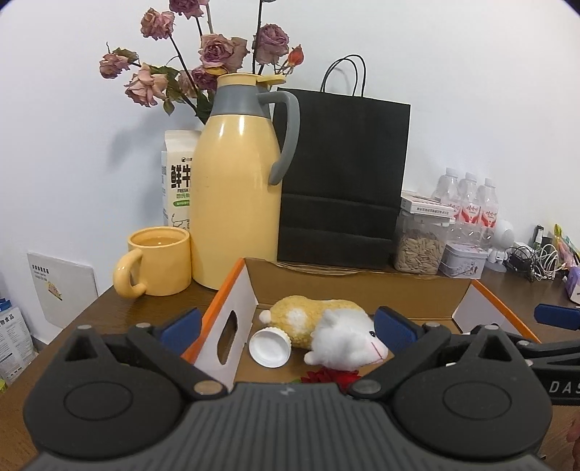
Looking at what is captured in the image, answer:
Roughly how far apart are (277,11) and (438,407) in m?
0.71

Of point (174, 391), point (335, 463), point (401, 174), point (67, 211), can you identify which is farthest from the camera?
point (67, 211)

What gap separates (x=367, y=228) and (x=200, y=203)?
0.999ft

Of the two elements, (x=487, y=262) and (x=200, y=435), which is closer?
(x=200, y=435)

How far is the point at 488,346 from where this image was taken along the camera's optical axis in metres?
0.07

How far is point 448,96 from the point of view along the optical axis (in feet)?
1.64

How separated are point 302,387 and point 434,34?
762 mm

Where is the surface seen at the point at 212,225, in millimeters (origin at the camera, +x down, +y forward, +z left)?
(-22, 358, 102)

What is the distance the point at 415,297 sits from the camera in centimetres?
33.3

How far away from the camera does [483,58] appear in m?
0.45

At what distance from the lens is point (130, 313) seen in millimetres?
300

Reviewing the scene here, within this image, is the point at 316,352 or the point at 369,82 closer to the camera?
the point at 316,352

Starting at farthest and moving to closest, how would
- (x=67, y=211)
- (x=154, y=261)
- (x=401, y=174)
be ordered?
1. (x=67, y=211)
2. (x=401, y=174)
3. (x=154, y=261)

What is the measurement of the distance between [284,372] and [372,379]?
0.20m

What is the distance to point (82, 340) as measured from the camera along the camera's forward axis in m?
0.07

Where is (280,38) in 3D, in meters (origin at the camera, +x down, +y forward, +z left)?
(-0.320, 0.338, 0.013)

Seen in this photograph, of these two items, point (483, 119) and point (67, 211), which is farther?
point (67, 211)

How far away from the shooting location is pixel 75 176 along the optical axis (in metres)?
0.60

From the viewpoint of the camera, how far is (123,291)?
0.961 ft

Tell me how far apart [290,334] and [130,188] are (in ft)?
1.94

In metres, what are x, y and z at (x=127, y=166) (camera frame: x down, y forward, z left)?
(-0.195, 0.593, 0.415)

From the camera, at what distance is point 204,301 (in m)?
0.36

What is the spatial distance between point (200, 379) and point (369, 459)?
4.7 centimetres
